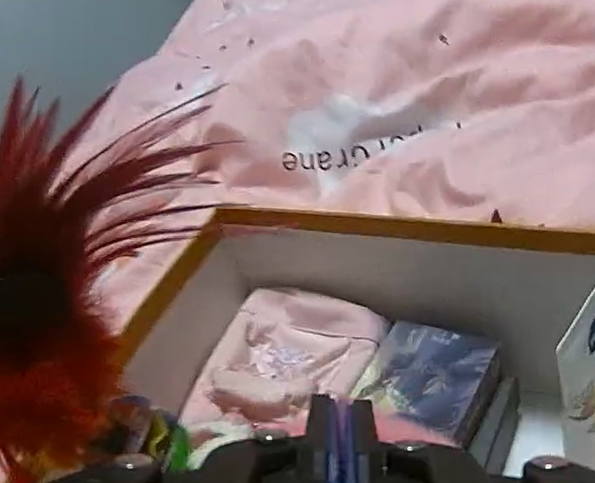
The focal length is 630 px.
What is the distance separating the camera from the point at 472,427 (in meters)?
0.273

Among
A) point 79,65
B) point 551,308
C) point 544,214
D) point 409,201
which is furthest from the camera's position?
point 79,65

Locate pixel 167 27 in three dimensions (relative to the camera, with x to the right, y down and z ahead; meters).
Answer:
(-0.460, -0.745, 2.114)

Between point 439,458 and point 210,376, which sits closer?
point 439,458

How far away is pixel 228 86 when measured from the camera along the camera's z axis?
1.928 ft

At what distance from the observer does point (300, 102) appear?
583 mm

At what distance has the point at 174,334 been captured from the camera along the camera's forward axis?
0.322 meters

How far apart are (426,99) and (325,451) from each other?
0.492 metres

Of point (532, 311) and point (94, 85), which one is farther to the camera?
point (94, 85)

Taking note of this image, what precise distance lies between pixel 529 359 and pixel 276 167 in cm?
32.7

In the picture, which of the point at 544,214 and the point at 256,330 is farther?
the point at 544,214

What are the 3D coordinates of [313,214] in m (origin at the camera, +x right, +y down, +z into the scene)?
(0.008, -0.013, 0.315)

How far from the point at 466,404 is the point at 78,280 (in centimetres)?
17.5

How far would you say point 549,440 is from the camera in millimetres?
298

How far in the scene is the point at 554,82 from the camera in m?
0.508

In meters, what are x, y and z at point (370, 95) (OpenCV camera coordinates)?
(0.065, -0.132, 0.563)

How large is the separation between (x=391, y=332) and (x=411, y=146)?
246 millimetres

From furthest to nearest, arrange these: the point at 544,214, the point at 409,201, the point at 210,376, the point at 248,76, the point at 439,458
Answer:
the point at 248,76
the point at 409,201
the point at 544,214
the point at 210,376
the point at 439,458

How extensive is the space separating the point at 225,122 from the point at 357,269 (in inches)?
11.76

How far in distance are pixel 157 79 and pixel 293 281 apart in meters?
0.622

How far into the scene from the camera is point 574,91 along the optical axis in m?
0.500

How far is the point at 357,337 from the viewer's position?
32.2 centimetres

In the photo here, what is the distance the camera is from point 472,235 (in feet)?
0.900
